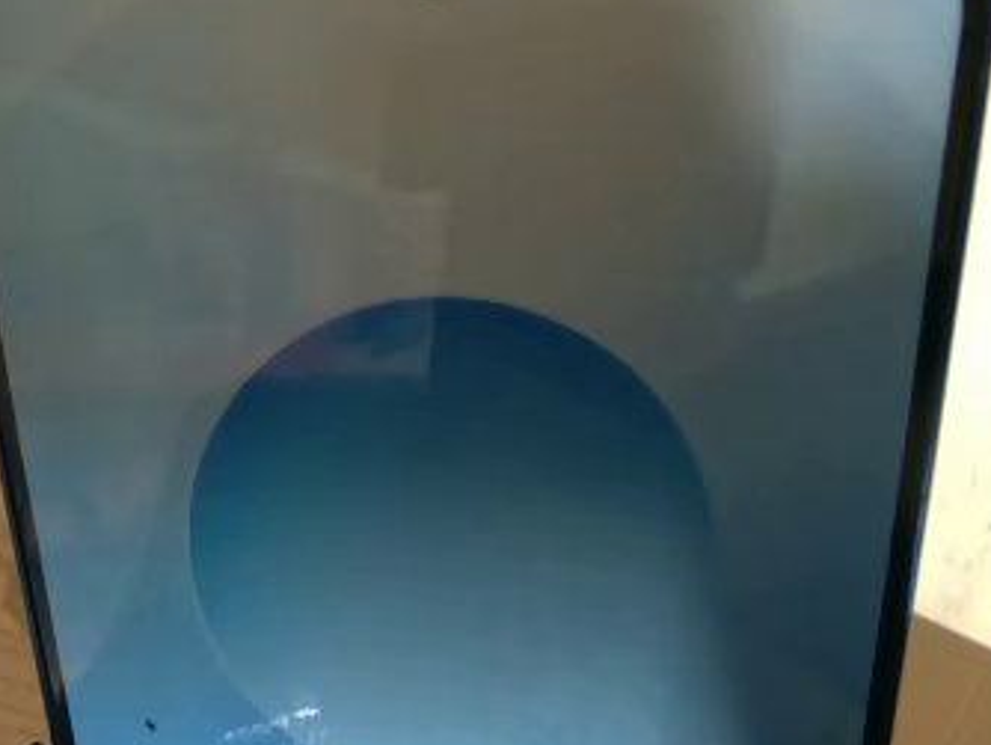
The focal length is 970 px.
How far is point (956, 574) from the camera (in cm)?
81.0
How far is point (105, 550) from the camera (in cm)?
7.9
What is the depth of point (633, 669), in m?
0.078
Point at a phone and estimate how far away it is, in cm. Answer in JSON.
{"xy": [461, 250], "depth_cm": 6.9}
